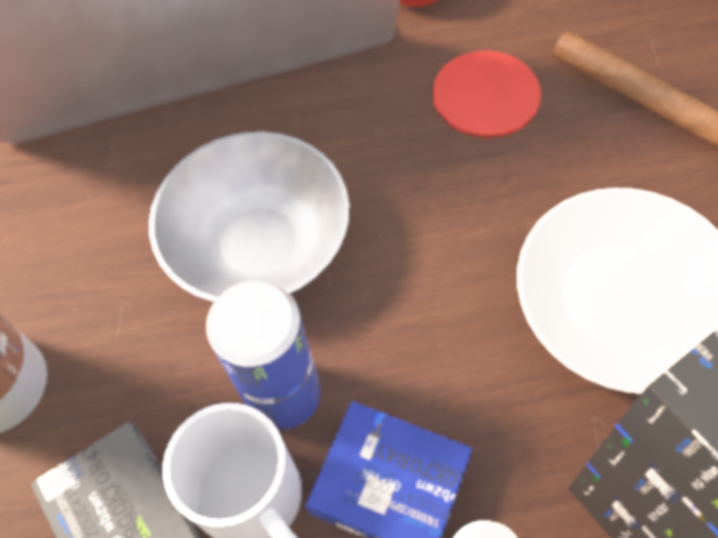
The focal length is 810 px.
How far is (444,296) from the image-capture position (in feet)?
1.997

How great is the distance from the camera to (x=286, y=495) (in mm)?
497

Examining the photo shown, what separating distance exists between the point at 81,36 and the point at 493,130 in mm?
327

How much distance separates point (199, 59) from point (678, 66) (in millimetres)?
409

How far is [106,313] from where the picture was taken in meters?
0.618

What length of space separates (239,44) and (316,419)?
302 mm

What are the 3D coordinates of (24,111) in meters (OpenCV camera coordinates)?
(-0.266, -0.125, 0.647)

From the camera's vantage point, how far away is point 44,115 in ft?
2.174

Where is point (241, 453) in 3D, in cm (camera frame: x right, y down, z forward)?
(-8.0, 12.6, 55.9)

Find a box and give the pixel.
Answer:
(116, 520)

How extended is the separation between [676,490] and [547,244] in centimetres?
24.6

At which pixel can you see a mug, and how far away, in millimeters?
[236, 478], 552 millimeters

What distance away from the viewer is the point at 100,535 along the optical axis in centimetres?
51.6

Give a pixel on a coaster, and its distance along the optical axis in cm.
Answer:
(486, 94), 68.9 cm

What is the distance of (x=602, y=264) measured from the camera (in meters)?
0.609

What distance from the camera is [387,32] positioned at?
2.313 feet

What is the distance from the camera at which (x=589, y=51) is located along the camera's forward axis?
2.223ft
